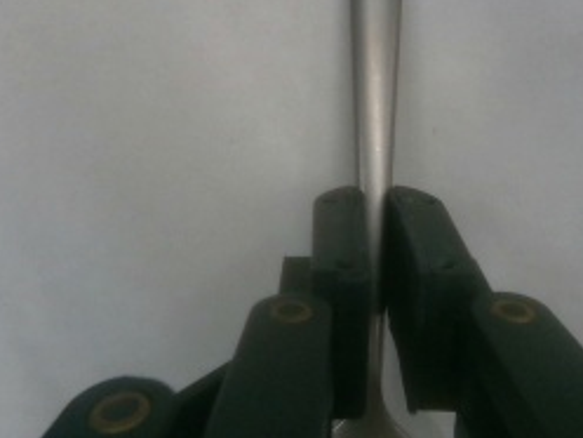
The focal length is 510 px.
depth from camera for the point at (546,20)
0.111 meters
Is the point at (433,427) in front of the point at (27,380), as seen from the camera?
yes
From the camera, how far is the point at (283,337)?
0.063 meters
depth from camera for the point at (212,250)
0.121 meters
